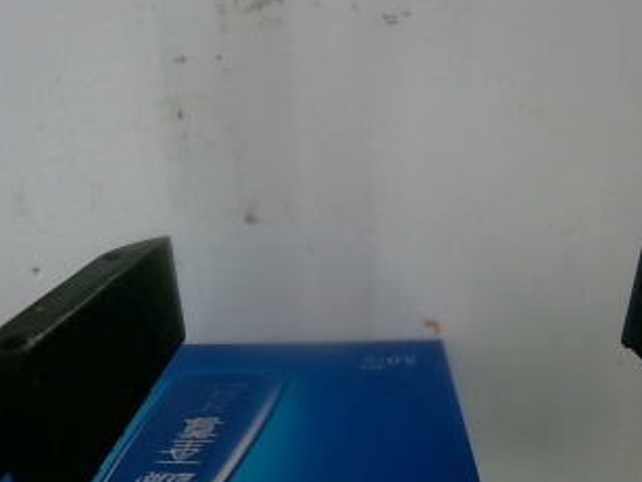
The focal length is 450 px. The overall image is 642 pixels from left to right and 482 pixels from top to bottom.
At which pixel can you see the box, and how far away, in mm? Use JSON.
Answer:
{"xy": [301, 420], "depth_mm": 219}

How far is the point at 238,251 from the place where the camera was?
0.298 m

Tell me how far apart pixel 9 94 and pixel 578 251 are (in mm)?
367

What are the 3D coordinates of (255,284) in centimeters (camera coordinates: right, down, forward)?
(-4.3, 2.9, 30.2)

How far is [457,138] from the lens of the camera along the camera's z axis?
0.264 metres

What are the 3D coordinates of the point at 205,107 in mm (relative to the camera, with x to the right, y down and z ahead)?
(-70, -81, 280)

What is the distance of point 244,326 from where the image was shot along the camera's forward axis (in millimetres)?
310

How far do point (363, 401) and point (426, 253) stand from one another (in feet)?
0.332

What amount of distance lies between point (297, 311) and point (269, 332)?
24 millimetres

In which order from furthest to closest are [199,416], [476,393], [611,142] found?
1. [476,393]
2. [611,142]
3. [199,416]

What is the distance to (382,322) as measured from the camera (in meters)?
0.296

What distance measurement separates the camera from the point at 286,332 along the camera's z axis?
30.7 cm

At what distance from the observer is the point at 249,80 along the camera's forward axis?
10.74 inches

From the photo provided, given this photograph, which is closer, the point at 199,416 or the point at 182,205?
the point at 199,416

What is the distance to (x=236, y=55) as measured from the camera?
27.1 centimetres

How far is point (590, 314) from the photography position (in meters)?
0.277

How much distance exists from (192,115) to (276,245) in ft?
0.308
